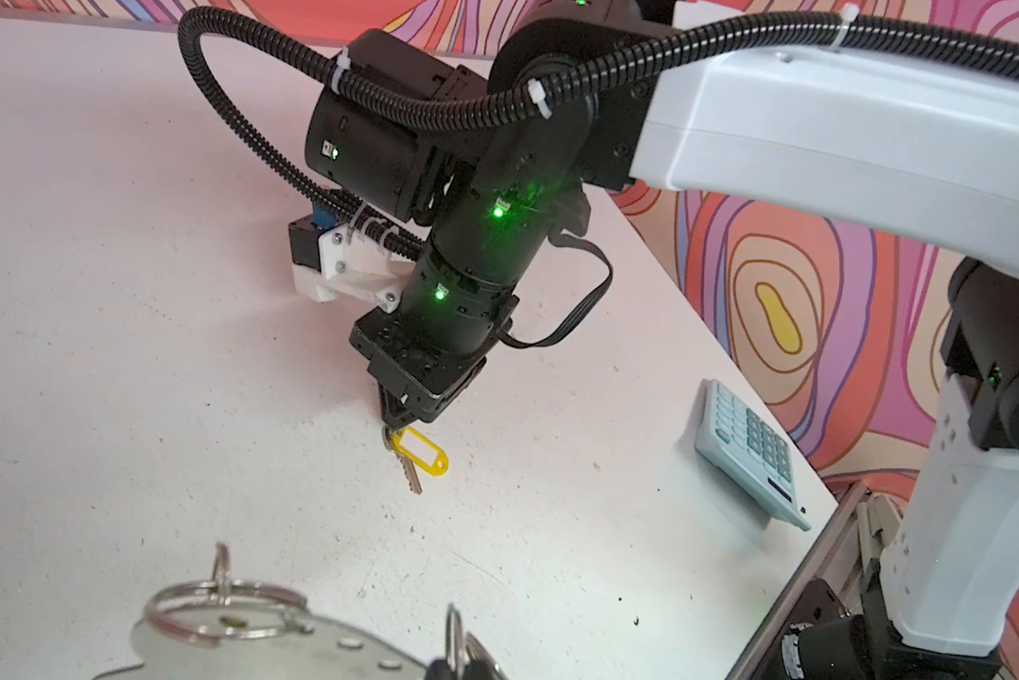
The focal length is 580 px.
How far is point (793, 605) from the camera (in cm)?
54.3
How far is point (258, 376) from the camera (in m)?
0.406
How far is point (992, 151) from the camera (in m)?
0.215
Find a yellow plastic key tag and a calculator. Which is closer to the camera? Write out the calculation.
Yellow plastic key tag: at (436, 466), depth ≈ 43.8 cm
Calculator: at (745, 448), depth ≈ 60.1 cm
Comparison: 43.8 < 60.1
Closer to the camera: yellow plastic key tag
